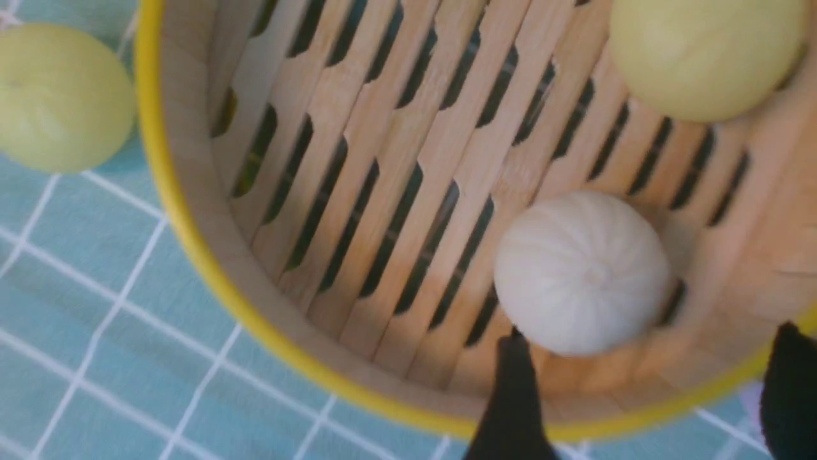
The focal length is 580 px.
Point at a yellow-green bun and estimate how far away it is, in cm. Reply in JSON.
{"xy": [66, 87], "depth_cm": 20.2}
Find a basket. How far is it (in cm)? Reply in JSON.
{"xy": [364, 125], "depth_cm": 20.0}
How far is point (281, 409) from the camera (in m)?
0.235
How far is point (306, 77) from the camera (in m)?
0.200
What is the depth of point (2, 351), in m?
0.242
